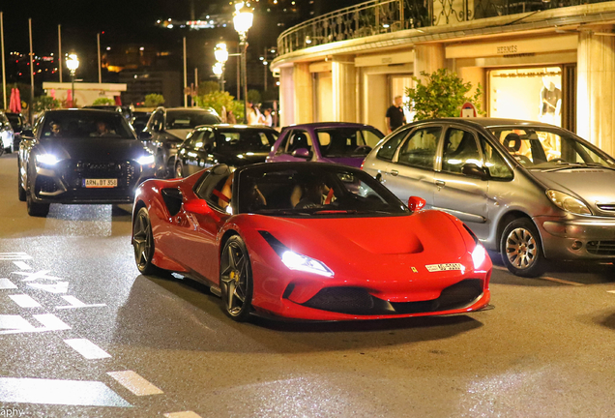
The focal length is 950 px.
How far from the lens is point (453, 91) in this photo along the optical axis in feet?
60.3

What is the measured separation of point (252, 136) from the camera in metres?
18.4

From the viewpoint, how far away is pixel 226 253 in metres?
7.49

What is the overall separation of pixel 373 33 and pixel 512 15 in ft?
26.8

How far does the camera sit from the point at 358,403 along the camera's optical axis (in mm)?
5117

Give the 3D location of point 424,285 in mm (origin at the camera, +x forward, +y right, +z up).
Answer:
(6730, 824, -544)

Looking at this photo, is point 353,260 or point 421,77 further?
point 421,77

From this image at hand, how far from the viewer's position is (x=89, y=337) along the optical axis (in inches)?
271

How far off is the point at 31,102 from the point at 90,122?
6666 cm

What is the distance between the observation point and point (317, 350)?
6398 millimetres

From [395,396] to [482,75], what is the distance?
21481 millimetres

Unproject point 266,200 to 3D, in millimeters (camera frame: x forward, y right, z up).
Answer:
(7922, -342, 68)

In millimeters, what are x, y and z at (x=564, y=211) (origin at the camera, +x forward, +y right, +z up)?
(9203, 2483, -23)

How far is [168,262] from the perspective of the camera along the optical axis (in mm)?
8945

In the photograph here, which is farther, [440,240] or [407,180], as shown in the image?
[407,180]

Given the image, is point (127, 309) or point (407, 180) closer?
point (127, 309)

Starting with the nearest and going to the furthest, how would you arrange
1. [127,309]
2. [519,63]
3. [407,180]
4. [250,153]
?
1. [127,309]
2. [407,180]
3. [250,153]
4. [519,63]

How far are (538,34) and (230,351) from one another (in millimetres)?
17746

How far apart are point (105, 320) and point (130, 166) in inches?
300

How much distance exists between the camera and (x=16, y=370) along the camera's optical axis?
19.5 feet

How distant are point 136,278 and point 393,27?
19.5m

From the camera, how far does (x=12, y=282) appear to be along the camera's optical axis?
9258 millimetres

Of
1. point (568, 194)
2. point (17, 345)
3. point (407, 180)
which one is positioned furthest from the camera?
point (407, 180)
